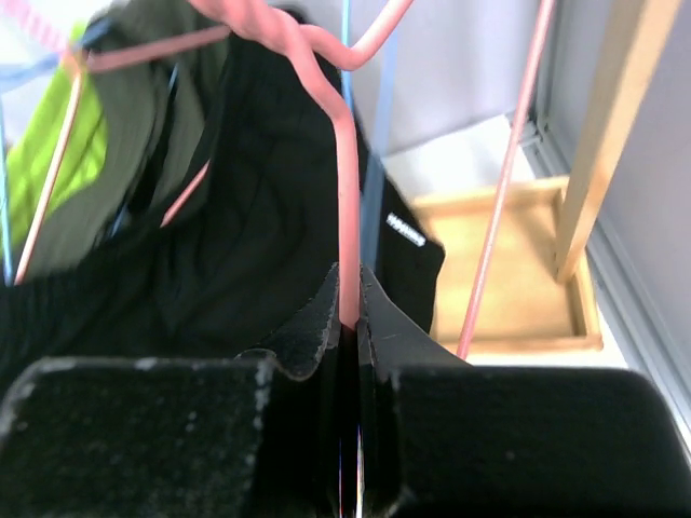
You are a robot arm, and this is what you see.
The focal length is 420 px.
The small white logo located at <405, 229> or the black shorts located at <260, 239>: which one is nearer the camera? the black shorts
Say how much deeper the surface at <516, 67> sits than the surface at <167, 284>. approximately 27.4 cm
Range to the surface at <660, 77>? approximately 35.7 cm
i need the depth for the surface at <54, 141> approximately 37.2 cm
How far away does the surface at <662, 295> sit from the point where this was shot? approximately 49.8 cm
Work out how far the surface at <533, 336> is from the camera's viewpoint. approximately 55.2 cm
